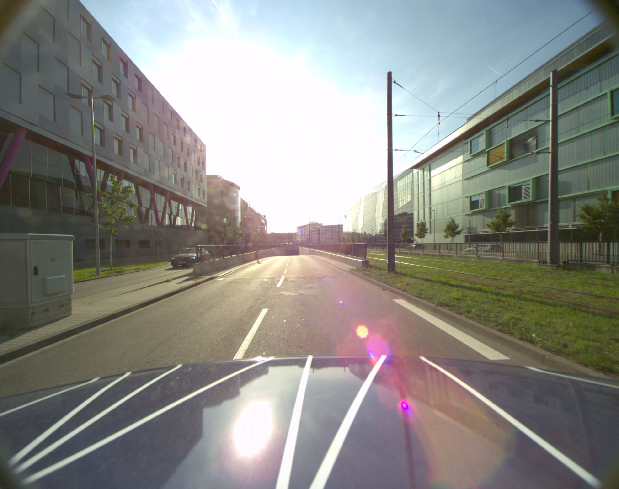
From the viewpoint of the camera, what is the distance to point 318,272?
1334 centimetres

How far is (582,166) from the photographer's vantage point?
26.4 meters

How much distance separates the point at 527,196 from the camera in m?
35.2

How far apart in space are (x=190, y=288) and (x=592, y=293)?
13.3m

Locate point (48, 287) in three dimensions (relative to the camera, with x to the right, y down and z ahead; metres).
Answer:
(-5.23, 0.81, 4.34)

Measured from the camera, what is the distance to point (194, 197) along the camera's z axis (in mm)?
49770

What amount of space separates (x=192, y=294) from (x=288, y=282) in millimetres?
3855

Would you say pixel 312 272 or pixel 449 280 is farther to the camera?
pixel 312 272

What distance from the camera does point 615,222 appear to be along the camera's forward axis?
20.5 metres

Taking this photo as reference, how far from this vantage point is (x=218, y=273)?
1399cm

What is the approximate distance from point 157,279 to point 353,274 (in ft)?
33.3

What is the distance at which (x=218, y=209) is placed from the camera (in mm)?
67975

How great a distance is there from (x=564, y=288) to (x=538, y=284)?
29.6 inches

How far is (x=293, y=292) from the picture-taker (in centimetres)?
782

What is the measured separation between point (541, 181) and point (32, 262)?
156 feet

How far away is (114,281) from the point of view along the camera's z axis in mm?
11021

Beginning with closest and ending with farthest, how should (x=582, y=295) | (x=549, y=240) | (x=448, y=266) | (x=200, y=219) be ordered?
(x=582, y=295) → (x=549, y=240) → (x=448, y=266) → (x=200, y=219)

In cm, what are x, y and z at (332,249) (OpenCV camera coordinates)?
(232, 32, 2360)

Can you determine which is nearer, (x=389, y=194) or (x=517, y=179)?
(x=389, y=194)

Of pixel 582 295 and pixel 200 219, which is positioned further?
pixel 200 219

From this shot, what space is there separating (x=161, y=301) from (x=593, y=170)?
43422mm

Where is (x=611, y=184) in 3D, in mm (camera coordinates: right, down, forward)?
(33219, -6897, 23982)

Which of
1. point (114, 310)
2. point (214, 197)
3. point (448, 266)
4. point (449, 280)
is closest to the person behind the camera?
point (114, 310)
